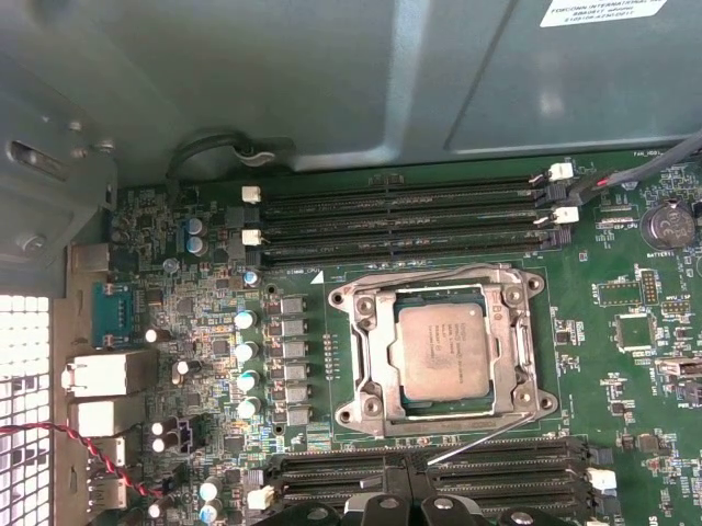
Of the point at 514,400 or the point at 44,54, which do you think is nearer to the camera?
the point at 44,54

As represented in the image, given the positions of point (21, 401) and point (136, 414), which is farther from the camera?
point (136, 414)

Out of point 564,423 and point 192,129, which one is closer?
point 192,129

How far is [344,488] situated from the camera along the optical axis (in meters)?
0.196

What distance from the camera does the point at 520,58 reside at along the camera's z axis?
0.132 m

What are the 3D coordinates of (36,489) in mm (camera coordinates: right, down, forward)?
(-122, 86, 166)

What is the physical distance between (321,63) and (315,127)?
0.154 feet

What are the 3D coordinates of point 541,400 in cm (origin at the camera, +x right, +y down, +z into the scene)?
(8.8, 6.1, 20.0)

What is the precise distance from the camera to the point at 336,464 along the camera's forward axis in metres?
0.199

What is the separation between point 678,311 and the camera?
8.04 inches

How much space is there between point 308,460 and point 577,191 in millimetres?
171

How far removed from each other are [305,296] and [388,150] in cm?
8.0

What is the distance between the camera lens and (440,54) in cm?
12.9

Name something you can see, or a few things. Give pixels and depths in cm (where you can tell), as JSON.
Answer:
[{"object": "thin wire locking lever", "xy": [483, 439]}, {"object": "cpu cover", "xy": [373, 351], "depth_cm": 20.1}]

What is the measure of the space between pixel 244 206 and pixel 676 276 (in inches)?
8.36

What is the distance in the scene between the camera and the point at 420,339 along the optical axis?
19.9 cm

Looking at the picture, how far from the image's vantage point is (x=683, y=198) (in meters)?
0.210

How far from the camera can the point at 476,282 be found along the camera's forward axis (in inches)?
8.12
